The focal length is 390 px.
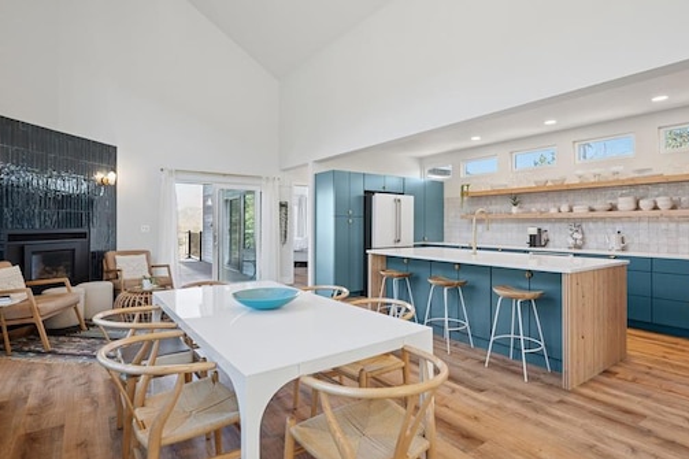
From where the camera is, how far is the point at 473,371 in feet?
10.1

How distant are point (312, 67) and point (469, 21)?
3108 millimetres

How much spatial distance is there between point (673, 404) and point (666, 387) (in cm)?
33

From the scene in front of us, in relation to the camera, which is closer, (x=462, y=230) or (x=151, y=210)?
(x=151, y=210)

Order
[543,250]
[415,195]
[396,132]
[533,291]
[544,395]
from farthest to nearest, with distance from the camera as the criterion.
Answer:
[415,195] → [543,250] → [396,132] → [533,291] → [544,395]

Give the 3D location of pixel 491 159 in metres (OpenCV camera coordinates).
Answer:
(2.50, -1.20, 6.49)

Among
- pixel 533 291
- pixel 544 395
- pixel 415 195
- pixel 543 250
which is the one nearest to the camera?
pixel 544 395

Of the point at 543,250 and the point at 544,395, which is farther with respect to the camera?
the point at 543,250

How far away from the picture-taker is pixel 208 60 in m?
6.44

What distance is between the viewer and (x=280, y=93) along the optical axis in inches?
281

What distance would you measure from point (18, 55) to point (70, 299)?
2.99 m

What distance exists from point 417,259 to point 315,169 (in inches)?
107

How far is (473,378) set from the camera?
2957 mm

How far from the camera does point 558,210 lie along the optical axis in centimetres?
546

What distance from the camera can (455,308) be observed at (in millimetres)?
3925

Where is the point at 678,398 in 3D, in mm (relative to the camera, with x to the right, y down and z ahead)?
(2250, 1128, 2609)

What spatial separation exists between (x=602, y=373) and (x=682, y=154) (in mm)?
3099

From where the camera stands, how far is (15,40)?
14.9ft

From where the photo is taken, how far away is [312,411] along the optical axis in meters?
2.26

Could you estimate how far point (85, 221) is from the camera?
5.16 metres

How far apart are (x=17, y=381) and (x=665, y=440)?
14.0ft

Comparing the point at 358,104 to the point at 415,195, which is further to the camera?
the point at 415,195

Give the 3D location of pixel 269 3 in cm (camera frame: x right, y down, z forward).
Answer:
(-106, -322, 539)
